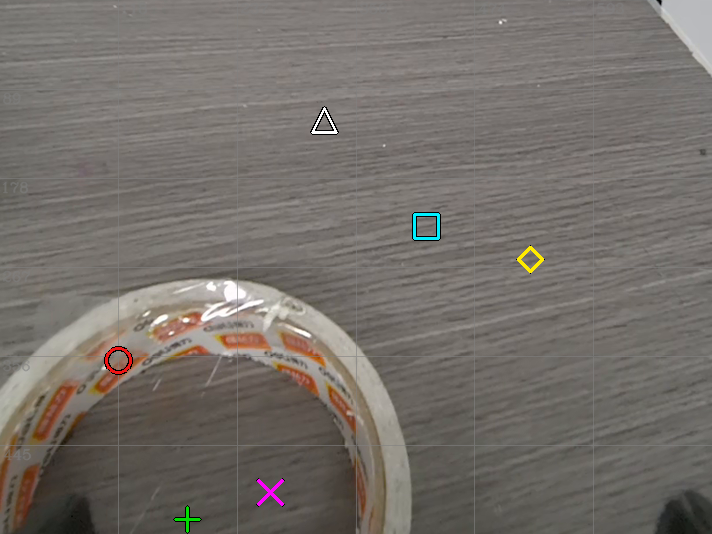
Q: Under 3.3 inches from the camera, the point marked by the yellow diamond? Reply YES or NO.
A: NO.
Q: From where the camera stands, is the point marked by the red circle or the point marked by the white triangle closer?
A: The point marked by the red circle.
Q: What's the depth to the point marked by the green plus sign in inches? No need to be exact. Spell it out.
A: Six inches.
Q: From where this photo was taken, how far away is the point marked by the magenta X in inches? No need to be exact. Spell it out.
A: Six inches.
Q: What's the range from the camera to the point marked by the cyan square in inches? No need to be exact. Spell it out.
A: Eight inches.
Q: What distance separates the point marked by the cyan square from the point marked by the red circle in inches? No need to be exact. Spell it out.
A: Four inches.
